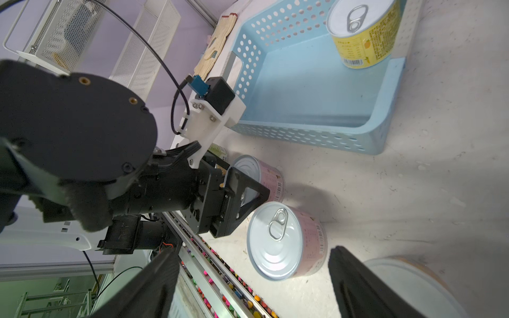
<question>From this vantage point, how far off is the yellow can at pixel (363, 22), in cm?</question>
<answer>20.2 cm</answer>
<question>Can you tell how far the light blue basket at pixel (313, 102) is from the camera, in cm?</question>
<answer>28.8 cm</answer>
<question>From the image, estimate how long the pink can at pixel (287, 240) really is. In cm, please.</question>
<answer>9.5 cm</answer>
